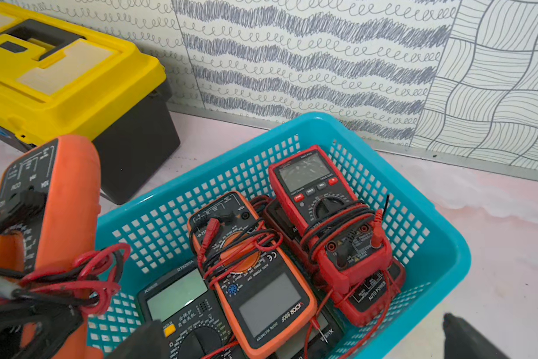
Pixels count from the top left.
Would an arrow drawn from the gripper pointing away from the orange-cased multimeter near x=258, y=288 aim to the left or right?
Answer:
Right
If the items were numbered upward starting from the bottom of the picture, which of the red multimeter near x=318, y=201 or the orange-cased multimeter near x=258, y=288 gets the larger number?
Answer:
The red multimeter
